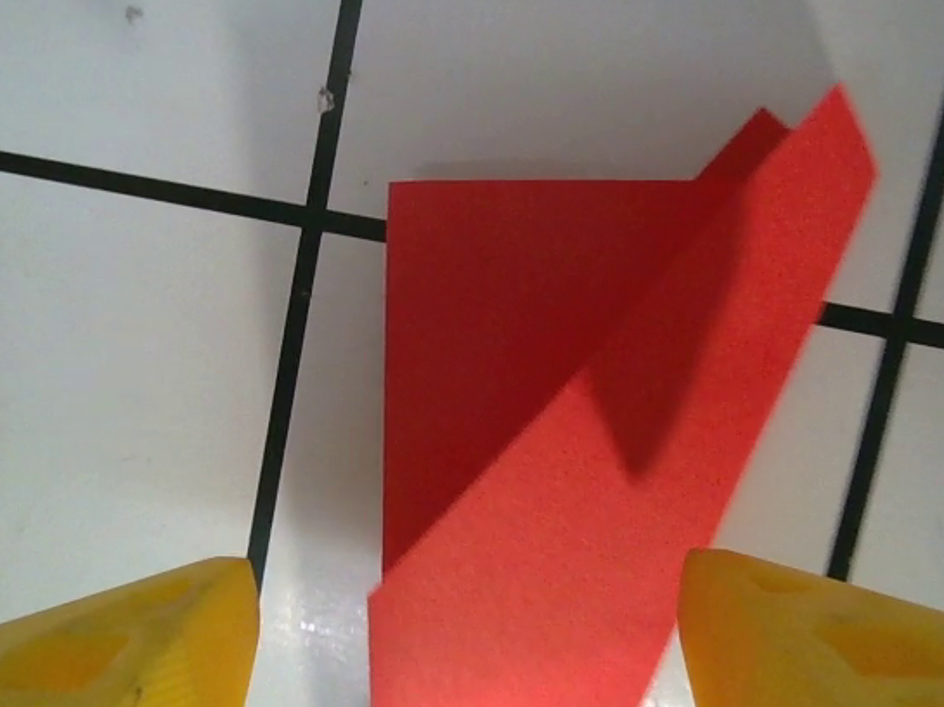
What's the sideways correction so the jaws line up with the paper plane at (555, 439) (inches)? right by 0.6
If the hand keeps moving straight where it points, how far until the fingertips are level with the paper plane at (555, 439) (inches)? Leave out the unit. 0.8
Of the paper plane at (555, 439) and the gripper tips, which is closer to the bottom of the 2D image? the gripper tips
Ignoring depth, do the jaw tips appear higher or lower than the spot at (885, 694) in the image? higher
